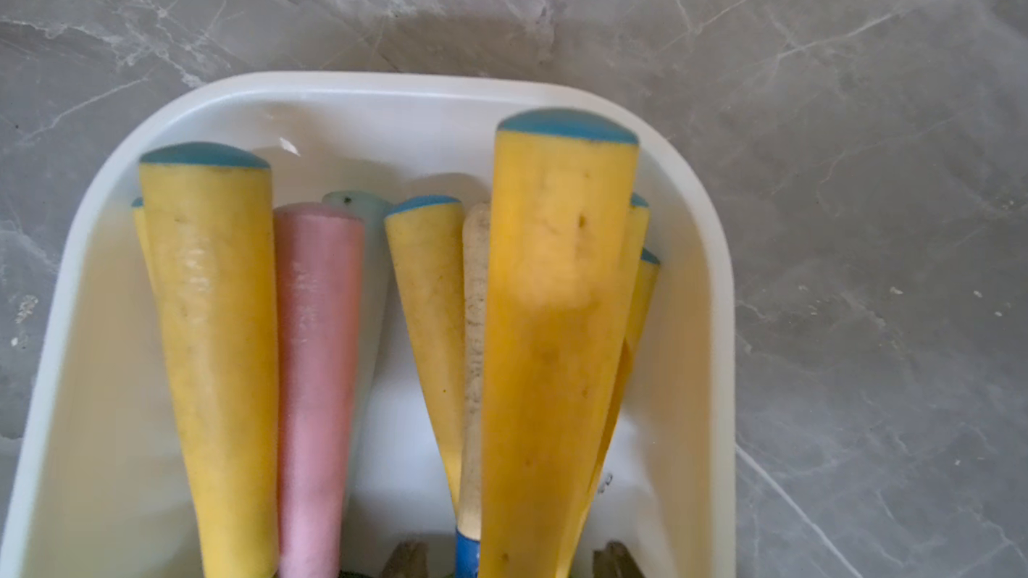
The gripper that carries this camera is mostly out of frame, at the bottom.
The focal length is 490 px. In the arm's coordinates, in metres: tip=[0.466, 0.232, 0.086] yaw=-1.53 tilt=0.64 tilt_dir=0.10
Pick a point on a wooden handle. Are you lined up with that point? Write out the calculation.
Wooden handle: at (209, 195)
Going straight down, the gripper lands at: (498, 568)
Offset right in the picture ~ -0.061 m
Offset up in the picture ~ 0.069 m
Picture right, in the arm's axes = (cos(yaw), sin(yaw)) = (cos(-1.53), sin(-1.53)) = (0.041, -0.999)
Picture up, in the arm's axes = (-sin(yaw), cos(yaw)) = (0.999, 0.041)
Move = offset right * picture right + offset up * picture up = -0.061 * (0.041, -0.999) + 0.069 * (0.999, 0.041) = (0.066, 0.064) m
Goal = tip + move = (0.466, 0.232) + (0.066, 0.064) = (0.532, 0.296) m
Distance to move = sqrt(0.066**2 + 0.064**2) = 0.092 m
Lined up (within 0.02 m)? 0.092 >= 0.02, so no
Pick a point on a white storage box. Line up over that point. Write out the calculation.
White storage box: at (98, 575)
Going straight down, the gripper lands at: (498, 568)
Offset right in the picture ~ -0.109 m
Offset up in the picture ~ -0.016 m
Picture right, in the arm's axes = (cos(yaw), sin(yaw)) = (cos(-1.53), sin(-1.53)) = (0.041, -0.999)
Picture up, in the arm's axes = (-sin(yaw), cos(yaw)) = (0.999, 0.041)
Move = offset right * picture right + offset up * picture up = -0.109 * (0.041, -0.999) + (-0.016) * (0.999, 0.041) = (-0.020, 0.108) m
Goal = tip + move = (0.466, 0.232) + (-0.020, 0.108) = (0.446, 0.340) m
Distance to move = sqrt((-0.020)**2 + 0.108**2) = 0.110 m
Lined up before moving (within 0.02 m)? 0.110 >= 0.02, so no
